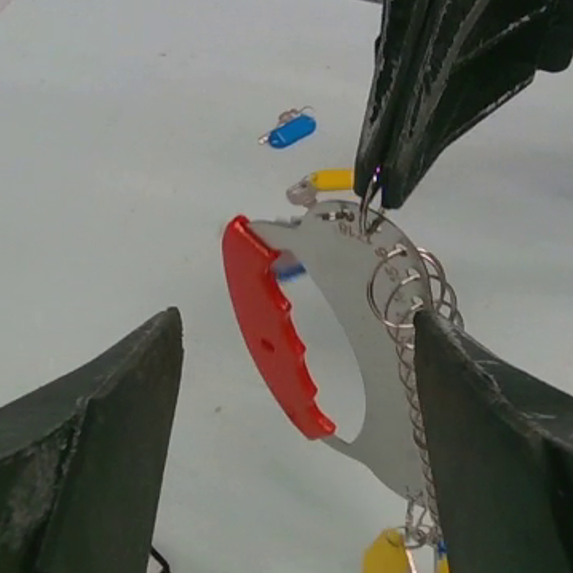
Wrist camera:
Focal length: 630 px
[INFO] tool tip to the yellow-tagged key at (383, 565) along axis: 9 millimetres
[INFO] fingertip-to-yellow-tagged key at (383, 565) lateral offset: 50 millimetres to the right
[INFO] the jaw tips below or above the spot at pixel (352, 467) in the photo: above
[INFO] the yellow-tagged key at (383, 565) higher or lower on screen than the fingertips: lower
